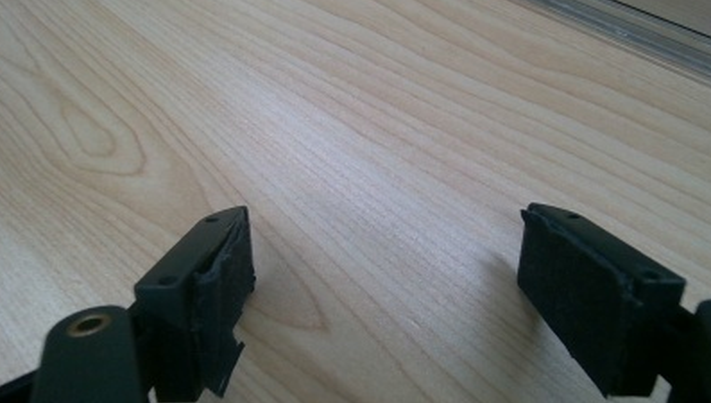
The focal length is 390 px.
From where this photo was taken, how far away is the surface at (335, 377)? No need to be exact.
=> 94 mm.
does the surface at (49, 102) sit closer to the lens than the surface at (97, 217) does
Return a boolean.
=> False
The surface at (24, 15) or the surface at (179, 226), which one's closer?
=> The surface at (179, 226).
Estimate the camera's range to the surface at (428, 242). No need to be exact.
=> 111 mm.
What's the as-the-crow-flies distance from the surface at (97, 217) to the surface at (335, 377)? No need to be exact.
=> 83 mm.
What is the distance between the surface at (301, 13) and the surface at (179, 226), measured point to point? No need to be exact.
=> 103 mm.
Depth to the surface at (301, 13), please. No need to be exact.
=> 162 mm.
